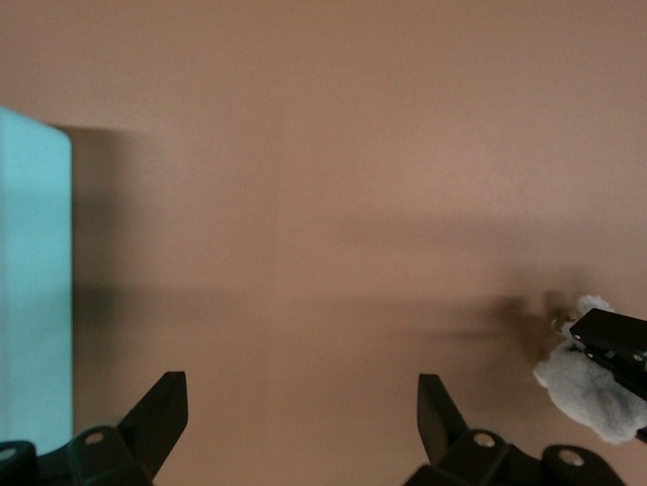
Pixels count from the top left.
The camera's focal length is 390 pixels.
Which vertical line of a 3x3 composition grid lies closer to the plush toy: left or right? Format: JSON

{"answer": "right"}

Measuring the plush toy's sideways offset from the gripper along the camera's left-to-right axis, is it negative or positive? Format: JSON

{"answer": "positive"}

